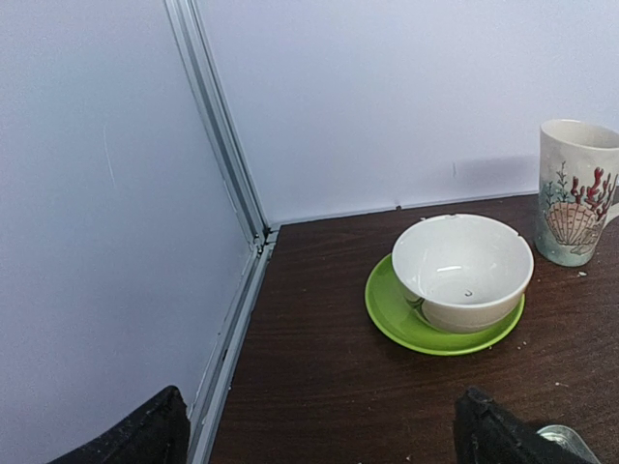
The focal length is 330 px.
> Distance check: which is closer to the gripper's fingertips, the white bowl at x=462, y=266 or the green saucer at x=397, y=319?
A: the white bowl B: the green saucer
B
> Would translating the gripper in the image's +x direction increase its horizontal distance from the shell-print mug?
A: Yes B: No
B
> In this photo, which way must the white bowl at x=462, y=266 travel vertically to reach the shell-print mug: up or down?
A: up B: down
A
